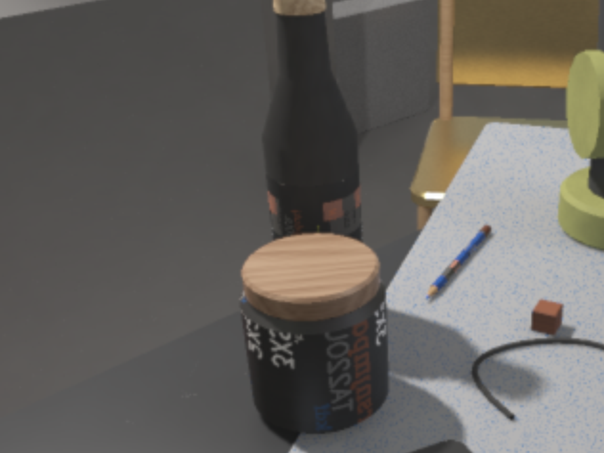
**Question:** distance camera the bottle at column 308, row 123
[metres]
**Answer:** 0.54 meters

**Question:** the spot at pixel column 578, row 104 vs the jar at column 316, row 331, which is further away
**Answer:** The spot at pixel column 578, row 104

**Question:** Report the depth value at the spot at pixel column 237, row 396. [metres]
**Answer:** 0.56 meters

